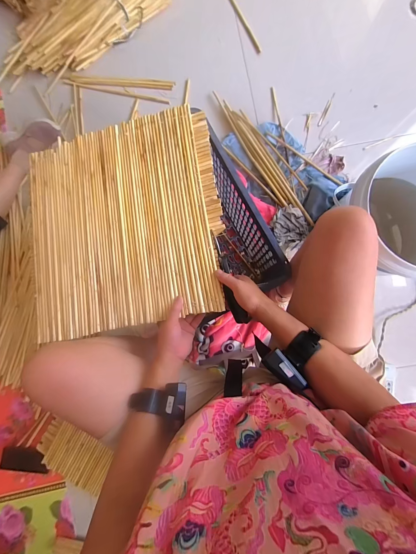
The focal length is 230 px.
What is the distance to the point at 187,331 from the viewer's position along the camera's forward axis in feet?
1.59

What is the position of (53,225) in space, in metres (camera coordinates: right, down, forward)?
(-0.373, -0.124, 0.561)

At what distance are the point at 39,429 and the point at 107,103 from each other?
124.1 centimetres

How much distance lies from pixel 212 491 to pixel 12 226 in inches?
41.66

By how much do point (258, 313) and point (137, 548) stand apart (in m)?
0.31

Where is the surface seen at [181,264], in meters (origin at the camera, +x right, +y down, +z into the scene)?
(-0.056, -0.026, 0.486)

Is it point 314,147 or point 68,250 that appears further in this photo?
point 314,147

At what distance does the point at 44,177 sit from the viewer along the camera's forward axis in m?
0.58

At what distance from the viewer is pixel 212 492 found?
23.9 centimetres

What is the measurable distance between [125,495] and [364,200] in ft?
2.19

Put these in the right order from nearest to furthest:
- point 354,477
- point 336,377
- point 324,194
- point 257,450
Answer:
point 354,477 < point 257,450 < point 336,377 < point 324,194

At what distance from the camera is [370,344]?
0.39 m

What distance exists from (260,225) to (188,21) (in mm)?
1019

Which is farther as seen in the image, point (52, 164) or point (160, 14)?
point (160, 14)

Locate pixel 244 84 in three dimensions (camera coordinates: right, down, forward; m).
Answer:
(0.143, -0.746, 0.899)

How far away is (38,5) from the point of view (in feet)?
3.00

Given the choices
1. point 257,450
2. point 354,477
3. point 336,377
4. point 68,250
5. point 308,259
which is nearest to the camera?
point 354,477

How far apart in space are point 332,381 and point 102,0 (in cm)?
143.0

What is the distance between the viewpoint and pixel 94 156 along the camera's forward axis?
0.57 m

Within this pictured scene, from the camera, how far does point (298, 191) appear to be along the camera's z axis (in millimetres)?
824

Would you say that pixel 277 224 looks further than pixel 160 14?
No

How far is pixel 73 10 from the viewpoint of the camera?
0.89 metres

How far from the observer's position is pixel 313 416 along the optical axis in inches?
11.21
